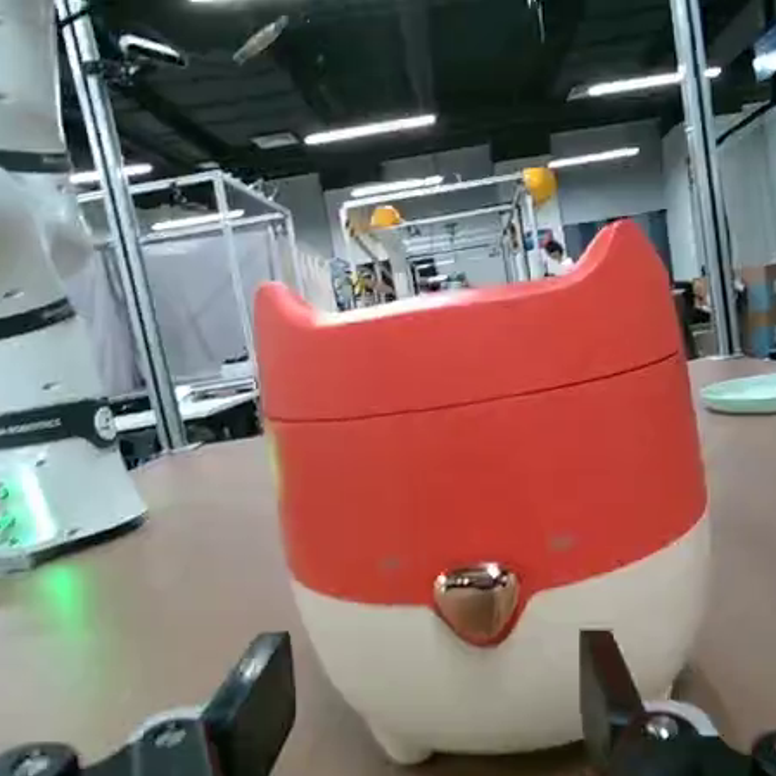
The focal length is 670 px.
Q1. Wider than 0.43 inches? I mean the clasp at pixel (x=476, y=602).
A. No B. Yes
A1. B

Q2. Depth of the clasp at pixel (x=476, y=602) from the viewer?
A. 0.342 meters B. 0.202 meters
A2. B

